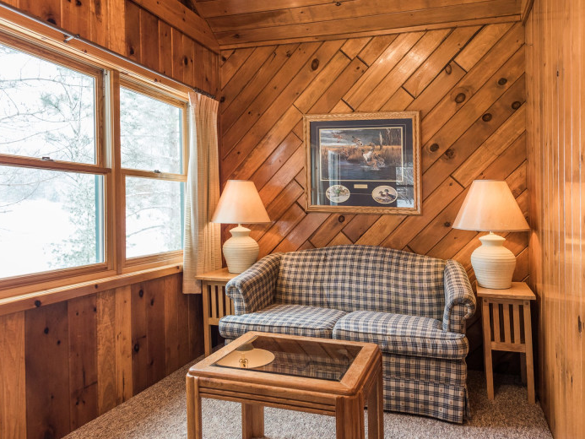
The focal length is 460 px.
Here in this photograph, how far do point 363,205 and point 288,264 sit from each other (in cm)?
69

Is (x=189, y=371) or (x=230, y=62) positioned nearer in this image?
(x=189, y=371)

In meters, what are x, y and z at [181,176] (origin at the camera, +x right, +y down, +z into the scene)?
(-0.79, -0.30, 3.28)

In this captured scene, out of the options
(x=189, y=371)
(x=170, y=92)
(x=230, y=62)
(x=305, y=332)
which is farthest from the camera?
(x=230, y=62)

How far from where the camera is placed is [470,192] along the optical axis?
287 centimetres

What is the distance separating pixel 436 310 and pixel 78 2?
2.67 metres

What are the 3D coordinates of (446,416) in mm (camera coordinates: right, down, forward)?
(783, 1006, 2388)

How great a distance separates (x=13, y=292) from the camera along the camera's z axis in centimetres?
200

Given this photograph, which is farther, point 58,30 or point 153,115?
point 153,115

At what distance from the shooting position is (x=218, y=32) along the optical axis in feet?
11.7

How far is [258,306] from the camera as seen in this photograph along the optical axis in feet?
9.76

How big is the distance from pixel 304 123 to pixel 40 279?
2.11 metres

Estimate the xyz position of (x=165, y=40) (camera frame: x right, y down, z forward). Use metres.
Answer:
(-0.83, -1.16, 2.99)

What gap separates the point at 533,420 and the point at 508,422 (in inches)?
6.0

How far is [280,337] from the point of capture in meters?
2.24

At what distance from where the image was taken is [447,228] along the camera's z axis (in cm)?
323

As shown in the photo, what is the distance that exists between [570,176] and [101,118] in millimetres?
2313

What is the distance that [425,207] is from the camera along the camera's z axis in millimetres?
3272

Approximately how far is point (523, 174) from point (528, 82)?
58 centimetres

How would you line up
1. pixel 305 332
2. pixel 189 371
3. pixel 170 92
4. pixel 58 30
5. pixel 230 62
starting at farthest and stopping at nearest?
pixel 230 62, pixel 170 92, pixel 305 332, pixel 58 30, pixel 189 371

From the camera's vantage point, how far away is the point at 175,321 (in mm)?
3141

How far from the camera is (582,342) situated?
1639mm
